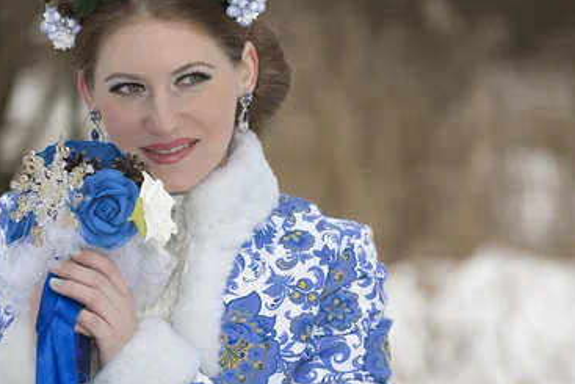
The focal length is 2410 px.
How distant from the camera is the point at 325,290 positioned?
3062mm

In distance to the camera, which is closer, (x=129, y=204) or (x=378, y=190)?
(x=129, y=204)

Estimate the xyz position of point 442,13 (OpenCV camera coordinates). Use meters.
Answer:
(0.61, -0.71, 9.53)

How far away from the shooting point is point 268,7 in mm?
3490

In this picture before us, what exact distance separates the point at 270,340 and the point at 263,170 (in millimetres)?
261

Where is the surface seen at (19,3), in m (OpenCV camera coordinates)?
(-0.64, -0.45, 5.74)

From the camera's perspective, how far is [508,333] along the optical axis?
935cm

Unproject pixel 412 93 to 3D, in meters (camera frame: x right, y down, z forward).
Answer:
(0.53, -0.41, 10.11)

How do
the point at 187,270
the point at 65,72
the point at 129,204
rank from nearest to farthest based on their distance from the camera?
the point at 129,204 → the point at 187,270 → the point at 65,72

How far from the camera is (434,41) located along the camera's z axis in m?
11.7

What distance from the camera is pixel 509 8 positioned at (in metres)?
14.6

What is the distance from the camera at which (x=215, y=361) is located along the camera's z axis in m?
2.93

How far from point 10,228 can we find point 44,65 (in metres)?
4.47

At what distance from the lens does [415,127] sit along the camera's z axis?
9.89 m

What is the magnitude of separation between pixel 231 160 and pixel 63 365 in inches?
23.6

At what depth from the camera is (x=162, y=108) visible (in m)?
2.88

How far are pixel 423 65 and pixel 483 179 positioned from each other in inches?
43.4

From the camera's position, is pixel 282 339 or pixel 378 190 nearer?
pixel 282 339

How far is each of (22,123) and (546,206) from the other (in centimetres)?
384

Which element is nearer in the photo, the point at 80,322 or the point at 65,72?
the point at 80,322

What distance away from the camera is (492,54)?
13.0 m

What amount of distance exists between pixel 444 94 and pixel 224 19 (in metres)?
7.39

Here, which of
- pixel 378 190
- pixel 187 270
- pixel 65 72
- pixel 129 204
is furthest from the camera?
pixel 378 190
